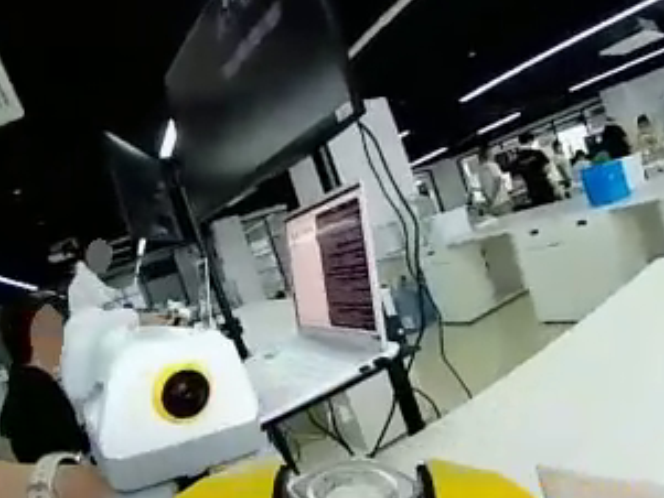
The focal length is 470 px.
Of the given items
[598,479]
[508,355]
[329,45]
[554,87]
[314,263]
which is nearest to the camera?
[598,479]

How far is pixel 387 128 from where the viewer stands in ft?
15.666

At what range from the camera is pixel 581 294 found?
2.601 m

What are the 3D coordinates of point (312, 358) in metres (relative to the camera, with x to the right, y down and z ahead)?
(-0.033, 0.174, 0.729)

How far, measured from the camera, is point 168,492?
16.7cm

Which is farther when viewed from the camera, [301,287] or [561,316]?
[561,316]

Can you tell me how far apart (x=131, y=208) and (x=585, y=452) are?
136.0cm

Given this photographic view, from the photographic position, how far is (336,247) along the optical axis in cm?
71.9

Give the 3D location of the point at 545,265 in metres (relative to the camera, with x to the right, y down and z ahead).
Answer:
(1.394, 0.105, 2.814)

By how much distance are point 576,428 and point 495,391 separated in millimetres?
208

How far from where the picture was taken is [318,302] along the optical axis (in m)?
0.806

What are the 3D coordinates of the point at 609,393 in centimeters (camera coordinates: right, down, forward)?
(35.3, 18.5, 49.7)

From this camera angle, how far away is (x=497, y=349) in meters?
2.820

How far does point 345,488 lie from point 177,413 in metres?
0.098

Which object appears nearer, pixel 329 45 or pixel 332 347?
pixel 329 45

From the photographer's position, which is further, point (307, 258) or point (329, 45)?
point (307, 258)

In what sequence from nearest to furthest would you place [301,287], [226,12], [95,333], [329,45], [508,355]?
1. [95,333]
2. [329,45]
3. [226,12]
4. [301,287]
5. [508,355]

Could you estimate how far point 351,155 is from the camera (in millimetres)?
4612

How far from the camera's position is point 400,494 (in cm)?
9.8

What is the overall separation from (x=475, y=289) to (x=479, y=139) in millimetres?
2223

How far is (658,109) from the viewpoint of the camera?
4.584 m

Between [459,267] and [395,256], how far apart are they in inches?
26.94

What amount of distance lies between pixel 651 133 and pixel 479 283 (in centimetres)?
307.9
